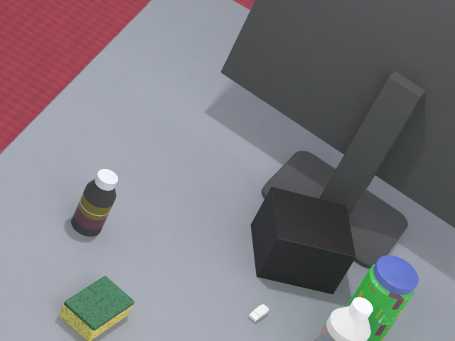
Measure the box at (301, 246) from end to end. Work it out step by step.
Actual size ≈ 13.8 cm
Edges: (292, 284), (314, 197)
Apparent size = √((314 - 292)² + (284 - 197)²) = 90 px
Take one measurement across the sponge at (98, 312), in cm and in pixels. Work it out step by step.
Actual size ≈ 6.2 cm
Edges: (83, 289), (109, 327)
Apparent size = √((109 - 83)² + (327 - 289)²) = 46 px
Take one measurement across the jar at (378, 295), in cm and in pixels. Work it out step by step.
Actual size ≈ 6.9 cm
Edges: (360, 283), (402, 311)
Apparent size = √((402 - 360)² + (311 - 283)²) = 50 px
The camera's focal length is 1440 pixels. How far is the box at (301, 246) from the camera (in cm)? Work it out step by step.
Depth = focal length · actual size / apparent size = 1440 · 13.8 / 90 = 220.8 cm
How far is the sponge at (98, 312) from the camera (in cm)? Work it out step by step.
Depth = focal length · actual size / apparent size = 1440 · 6.2 / 46 = 194.1 cm
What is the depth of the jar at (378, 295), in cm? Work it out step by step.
Depth = focal length · actual size / apparent size = 1440 · 6.9 / 50 = 198.7 cm
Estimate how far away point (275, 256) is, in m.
2.105
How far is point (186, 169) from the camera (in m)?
2.256
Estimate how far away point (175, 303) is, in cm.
202.6
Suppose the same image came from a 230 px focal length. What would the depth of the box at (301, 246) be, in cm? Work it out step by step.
Depth = focal length · actual size / apparent size = 230 · 13.8 / 90 = 35.3 cm
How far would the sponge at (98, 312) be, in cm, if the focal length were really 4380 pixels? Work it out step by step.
Depth = focal length · actual size / apparent size = 4380 · 6.2 / 46 = 590.3 cm
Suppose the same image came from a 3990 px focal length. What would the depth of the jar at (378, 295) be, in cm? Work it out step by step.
Depth = focal length · actual size / apparent size = 3990 · 6.9 / 50 = 550.6 cm
